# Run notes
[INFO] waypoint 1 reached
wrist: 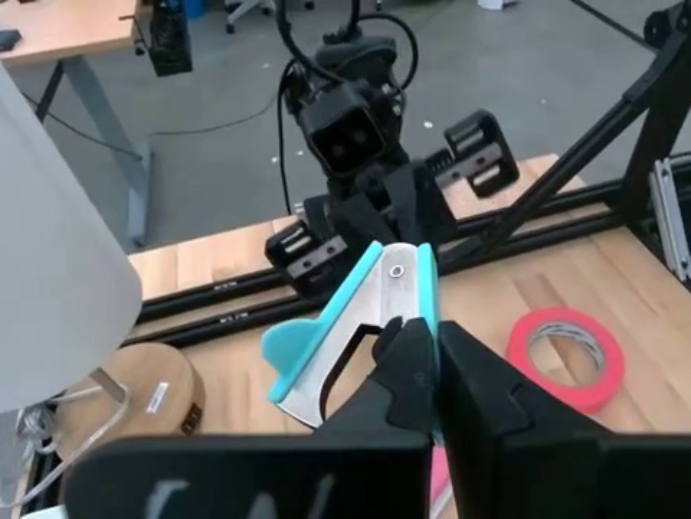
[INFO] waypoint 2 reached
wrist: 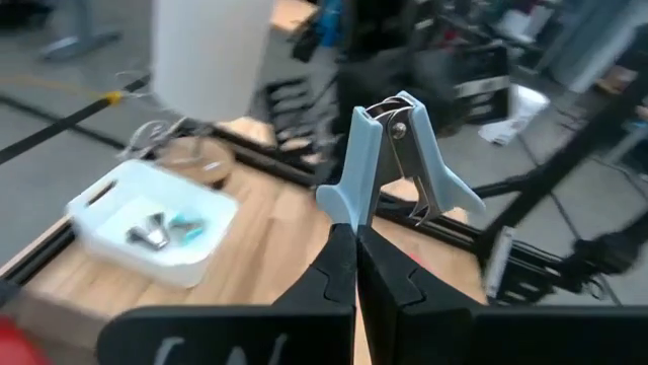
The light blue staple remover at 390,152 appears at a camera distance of 12.1 cm.
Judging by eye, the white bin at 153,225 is 51.4 cm from the camera.
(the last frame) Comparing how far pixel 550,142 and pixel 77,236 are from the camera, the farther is pixel 550,142.
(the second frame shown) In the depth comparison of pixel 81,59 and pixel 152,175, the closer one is pixel 152,175.
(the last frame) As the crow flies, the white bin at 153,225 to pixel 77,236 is 10.3 cm.
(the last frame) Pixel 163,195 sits 54.2 cm from the camera.
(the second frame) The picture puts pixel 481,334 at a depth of 3.6 cm.
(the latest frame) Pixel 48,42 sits 232.5 cm from the camera.
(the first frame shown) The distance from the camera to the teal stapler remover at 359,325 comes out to 12.5 cm.
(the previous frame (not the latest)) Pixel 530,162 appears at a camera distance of 74.0 cm.
